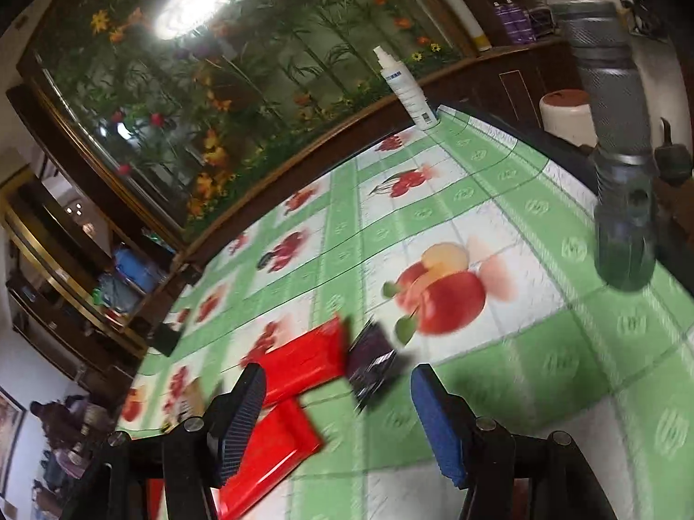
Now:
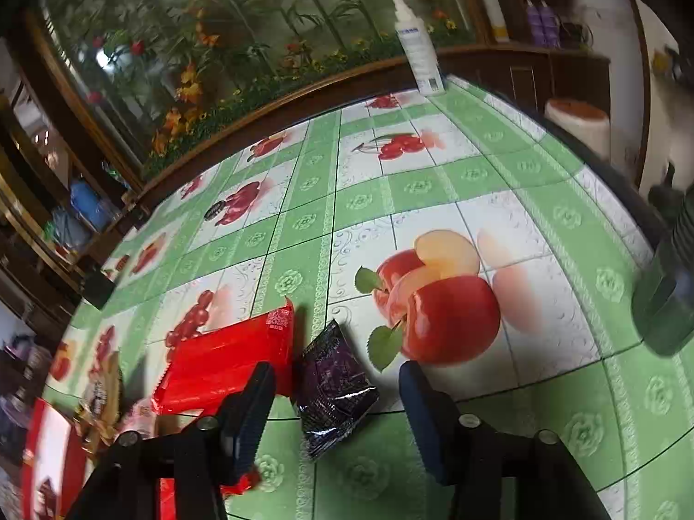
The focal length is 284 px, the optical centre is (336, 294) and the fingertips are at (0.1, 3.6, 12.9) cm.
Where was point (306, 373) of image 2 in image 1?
[351, 359]
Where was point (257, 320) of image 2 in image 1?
[312, 333]
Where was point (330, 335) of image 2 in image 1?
[368, 331]
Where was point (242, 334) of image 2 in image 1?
[301, 345]
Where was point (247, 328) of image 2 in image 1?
[304, 340]
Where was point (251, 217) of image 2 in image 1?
[298, 261]
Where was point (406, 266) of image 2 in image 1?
[416, 274]
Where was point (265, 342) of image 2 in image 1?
[319, 346]
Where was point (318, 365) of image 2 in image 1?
[360, 351]
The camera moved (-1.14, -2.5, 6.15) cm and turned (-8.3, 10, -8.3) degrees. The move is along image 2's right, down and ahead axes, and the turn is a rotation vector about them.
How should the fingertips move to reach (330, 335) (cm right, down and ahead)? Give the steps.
In image 1: (368, 331)
Lens distortion: small
Corrected for the turn = (368, 331) rotated by (8.3, -10, 8.3) degrees = (316, 290)
Parallax in y = 290 - 335 = -45 px
Pixels from centre = 290 - 294 = -4 px
Depth = (focal length · move down - pixels from centre · move ahead) / parallax = (284 · (-2.5) - (-4) · 6.15) / (-45) = (-710 - (-24.6)) / (-45) = -685.4 / (-45) = 15.2 cm
Right of the camera = (x - centre x) · depth / focal length = (330 - 336) · 15.2 / 284 = -0.3 cm
Down from the camera = (y - centre y) · depth / focal length = (335 - 294) · 15.2 / 284 = 2.2 cm
From the fingertips = (right, down, depth) - fingertips = (-0.3, 2.2, 15.2) - (0.1, 3.6, 12.9) = (-0.4, -1.4, 2.3) cm
Would closing now pinch that exact spot? no
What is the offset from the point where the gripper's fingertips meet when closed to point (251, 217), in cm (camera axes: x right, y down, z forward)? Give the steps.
In image 1: (298, 261)
Lens distortion: too large to triangulate
Depth ≈ 29.0 cm
Right of the camera ≈ -9.2 cm
Down from the camera ≈ -8.3 cm
From the fingertips = (right, down, depth) - fingertips = (-9.2, -8.3, 29.0) - (0.1, 3.6, 12.9) = (-9.3, -11.9, 16.1) cm
Would closing now pinch that exact spot? no
